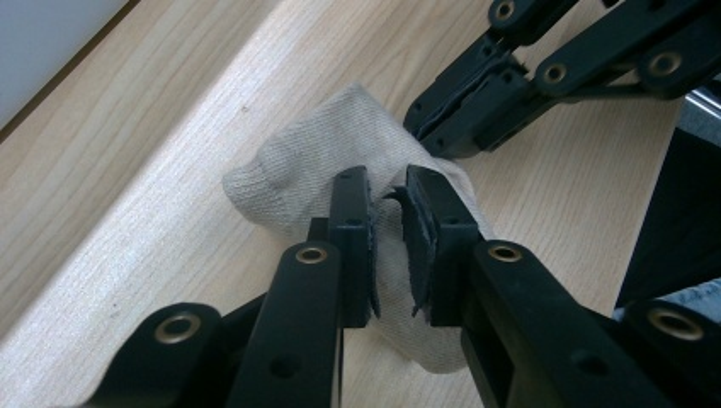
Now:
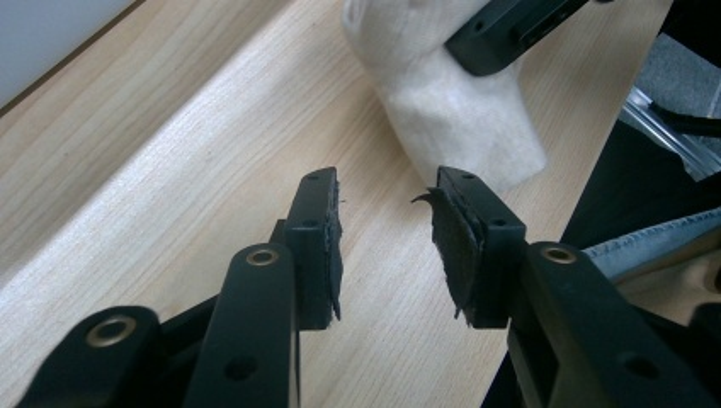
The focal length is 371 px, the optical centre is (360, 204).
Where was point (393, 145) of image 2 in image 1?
hidden
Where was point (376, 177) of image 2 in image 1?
hidden
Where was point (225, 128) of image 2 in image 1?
[134, 268]
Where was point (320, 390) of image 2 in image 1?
out of view
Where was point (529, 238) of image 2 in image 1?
hidden
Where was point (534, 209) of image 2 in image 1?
hidden
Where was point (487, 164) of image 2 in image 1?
hidden
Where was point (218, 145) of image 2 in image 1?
[126, 293]
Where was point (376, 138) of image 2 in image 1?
hidden
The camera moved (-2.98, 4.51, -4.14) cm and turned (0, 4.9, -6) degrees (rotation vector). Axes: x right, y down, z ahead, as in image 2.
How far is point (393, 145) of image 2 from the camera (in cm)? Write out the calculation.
In image 1: hidden, so can't triangulate
Depth by eye ≈ 17.3 cm
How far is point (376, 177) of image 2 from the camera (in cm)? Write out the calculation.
In image 1: hidden, so can't triangulate
Depth by eye ≈ 16.8 cm
